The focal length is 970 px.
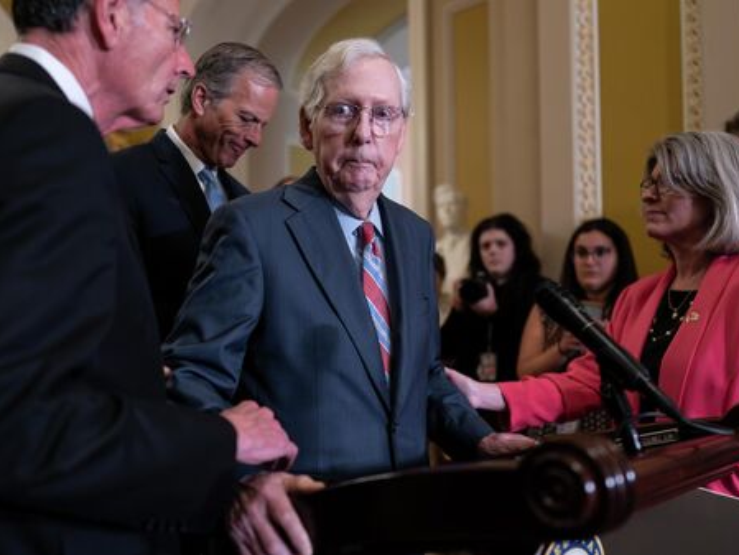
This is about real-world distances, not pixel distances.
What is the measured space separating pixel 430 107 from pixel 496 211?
1245 millimetres

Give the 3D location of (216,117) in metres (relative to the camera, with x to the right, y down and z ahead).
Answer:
(-0.40, -0.42, 2.56)

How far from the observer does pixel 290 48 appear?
8.52 metres

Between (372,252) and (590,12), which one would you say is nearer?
(372,252)

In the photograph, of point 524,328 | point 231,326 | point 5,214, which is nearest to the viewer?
point 5,214

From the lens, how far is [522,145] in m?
5.13

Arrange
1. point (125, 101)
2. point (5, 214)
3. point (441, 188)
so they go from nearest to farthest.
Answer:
point (5, 214) → point (125, 101) → point (441, 188)

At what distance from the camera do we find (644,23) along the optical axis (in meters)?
4.52

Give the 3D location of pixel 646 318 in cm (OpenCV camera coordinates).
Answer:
(62, 9, 219)

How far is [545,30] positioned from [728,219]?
305cm

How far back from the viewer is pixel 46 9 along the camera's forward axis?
3.65 ft

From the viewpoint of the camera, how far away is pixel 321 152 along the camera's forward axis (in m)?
1.76

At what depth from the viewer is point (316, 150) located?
1.78m

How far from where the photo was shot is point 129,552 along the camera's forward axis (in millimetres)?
1104

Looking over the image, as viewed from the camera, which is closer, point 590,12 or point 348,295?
point 348,295

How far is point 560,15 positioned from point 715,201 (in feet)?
9.65

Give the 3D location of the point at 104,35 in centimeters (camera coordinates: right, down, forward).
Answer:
(-31, -28, 113)

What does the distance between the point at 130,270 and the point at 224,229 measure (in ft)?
1.85

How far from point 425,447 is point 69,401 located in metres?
0.88

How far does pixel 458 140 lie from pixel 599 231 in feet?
6.92

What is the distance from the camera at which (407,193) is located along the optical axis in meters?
6.54

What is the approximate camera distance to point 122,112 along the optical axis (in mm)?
1209

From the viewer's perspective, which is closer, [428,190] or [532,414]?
[532,414]
